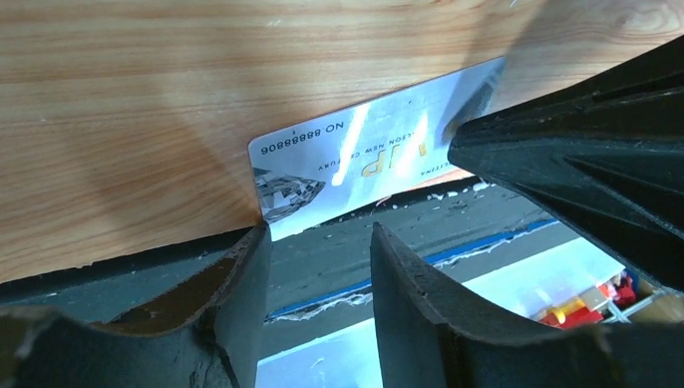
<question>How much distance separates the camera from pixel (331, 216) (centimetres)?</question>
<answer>16.2 centimetres</answer>
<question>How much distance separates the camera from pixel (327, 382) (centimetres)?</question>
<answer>36.7 centimetres</answer>
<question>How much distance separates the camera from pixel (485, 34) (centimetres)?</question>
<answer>12.2 centimetres</answer>
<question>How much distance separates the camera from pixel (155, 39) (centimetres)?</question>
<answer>7.9 centimetres</answer>
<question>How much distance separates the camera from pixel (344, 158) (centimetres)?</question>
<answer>13.7 centimetres</answer>
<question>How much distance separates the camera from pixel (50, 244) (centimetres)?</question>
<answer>10.7 centimetres</answer>
